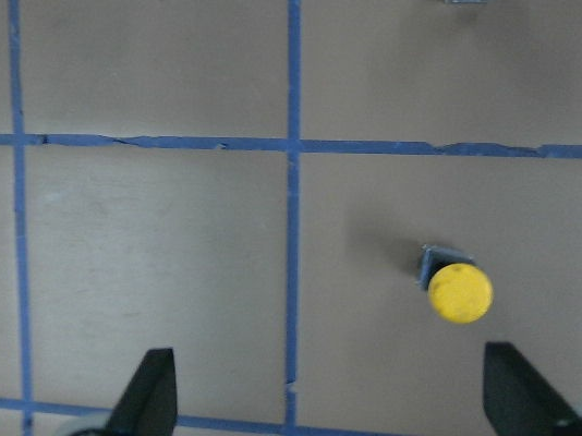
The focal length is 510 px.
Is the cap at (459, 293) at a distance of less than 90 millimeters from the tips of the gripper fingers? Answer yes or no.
No.
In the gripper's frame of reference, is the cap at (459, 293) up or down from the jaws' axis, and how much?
35 millimeters down.
